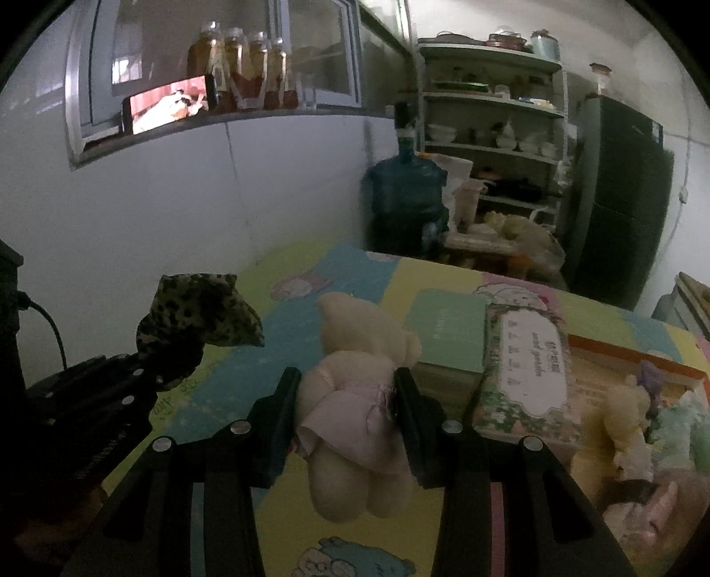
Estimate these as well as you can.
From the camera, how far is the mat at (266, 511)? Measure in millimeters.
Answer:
147 mm
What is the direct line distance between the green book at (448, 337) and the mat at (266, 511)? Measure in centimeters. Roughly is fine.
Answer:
18 cm
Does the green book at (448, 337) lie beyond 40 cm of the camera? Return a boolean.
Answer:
false
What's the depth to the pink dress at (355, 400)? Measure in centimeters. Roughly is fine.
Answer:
10 cm
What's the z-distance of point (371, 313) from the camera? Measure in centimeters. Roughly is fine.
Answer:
12 cm
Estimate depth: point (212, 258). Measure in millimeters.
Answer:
388 mm
